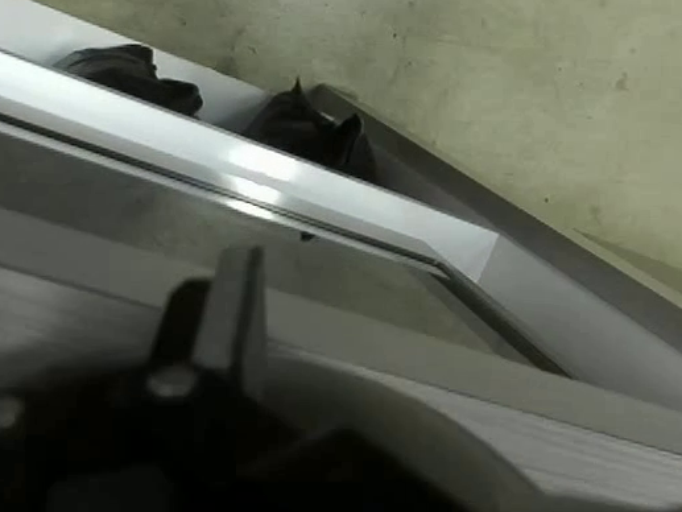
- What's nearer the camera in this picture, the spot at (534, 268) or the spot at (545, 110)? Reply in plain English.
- Between the spot at (534, 268) and the spot at (545, 110), the one closer to the camera is the spot at (534, 268).
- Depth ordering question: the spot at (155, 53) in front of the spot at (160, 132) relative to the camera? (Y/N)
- N
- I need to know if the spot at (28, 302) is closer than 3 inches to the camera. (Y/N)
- N
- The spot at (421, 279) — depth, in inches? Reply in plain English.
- The spot at (421, 279) lies at roughly 25.0 inches from the camera.
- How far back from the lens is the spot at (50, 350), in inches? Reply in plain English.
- The depth of the spot at (50, 350) is 8.2 inches.
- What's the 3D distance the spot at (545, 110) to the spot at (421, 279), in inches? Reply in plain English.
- In the real scene, the spot at (545, 110) and the spot at (421, 279) are separated by 30.7 inches, point to point.
